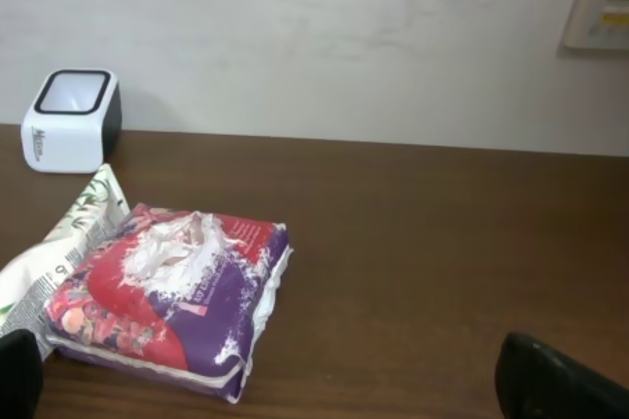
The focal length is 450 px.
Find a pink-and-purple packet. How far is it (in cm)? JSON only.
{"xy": [160, 310], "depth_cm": 26.0}
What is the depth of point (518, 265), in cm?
40.1
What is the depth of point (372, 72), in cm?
58.6
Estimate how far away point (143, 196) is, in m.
0.482
